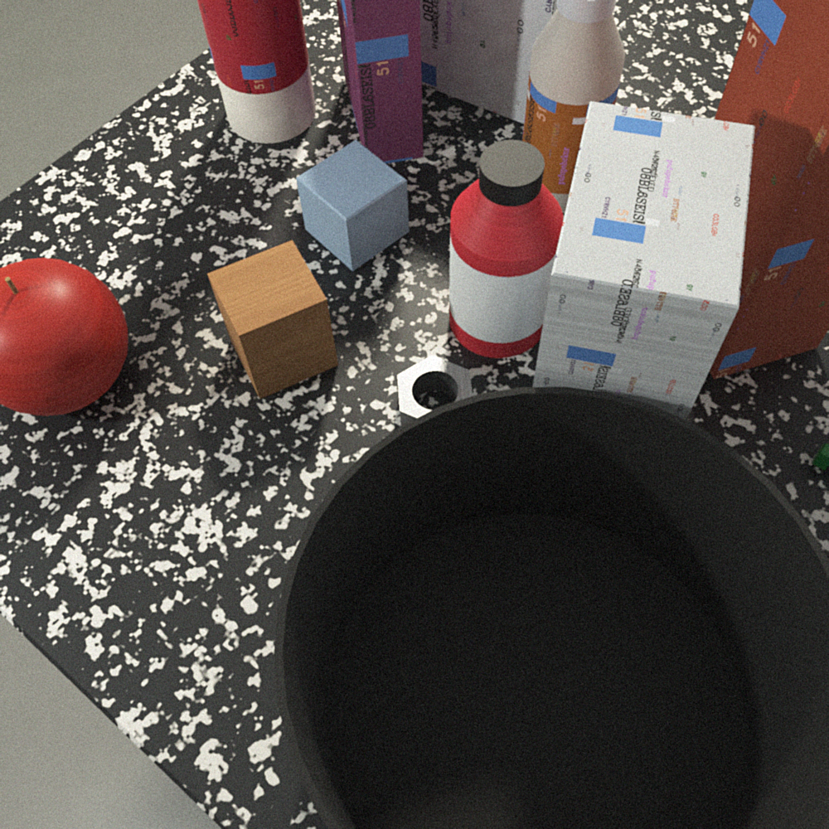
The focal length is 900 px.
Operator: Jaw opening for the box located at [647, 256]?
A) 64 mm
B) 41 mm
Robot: A) 64 mm
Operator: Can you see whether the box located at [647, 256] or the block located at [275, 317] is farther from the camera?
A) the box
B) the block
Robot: B) the block
